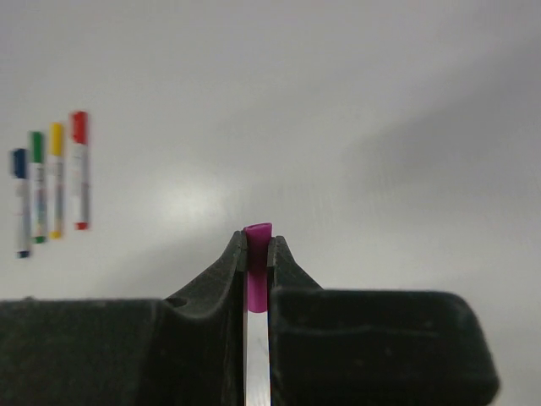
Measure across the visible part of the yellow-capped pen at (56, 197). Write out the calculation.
True size: about 14.3 cm
Edges: (56, 123), (56, 238)
Apparent size = 238 - 123 = 115 px
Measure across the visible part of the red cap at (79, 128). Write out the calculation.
True size: about 3.9 cm
Edges: (79, 142), (80, 111)
Apparent size = sqrt((80 - 79)^2 + (142 - 111)^2) = 31 px
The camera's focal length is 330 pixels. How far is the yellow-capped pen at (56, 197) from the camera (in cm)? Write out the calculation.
Depth = focal length * true size / apparent size = 330 * 14.3 / 115 = 41.0 cm
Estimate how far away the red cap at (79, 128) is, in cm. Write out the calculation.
Depth = focal length * true size / apparent size = 330 * 3.9 / 31 = 41.5 cm
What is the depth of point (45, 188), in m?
0.403
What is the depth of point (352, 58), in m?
0.290
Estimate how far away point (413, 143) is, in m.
0.262
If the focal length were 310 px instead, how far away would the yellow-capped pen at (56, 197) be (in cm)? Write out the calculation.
Depth = focal length * true size / apparent size = 310 * 14.3 / 115 = 38.5 cm
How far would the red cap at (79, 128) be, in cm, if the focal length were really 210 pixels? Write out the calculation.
Depth = focal length * true size / apparent size = 210 * 3.9 / 31 = 26.4 cm
